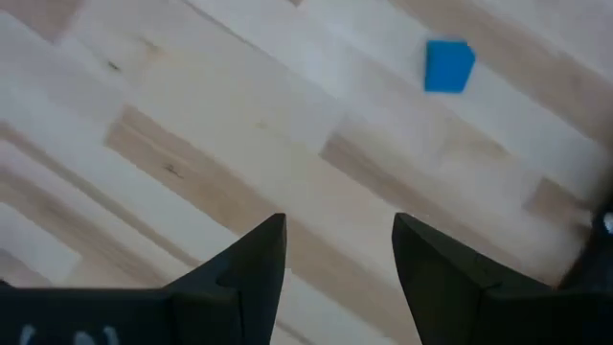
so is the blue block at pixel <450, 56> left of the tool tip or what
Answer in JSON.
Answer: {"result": false}
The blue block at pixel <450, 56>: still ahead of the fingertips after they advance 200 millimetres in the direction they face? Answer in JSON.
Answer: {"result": false}
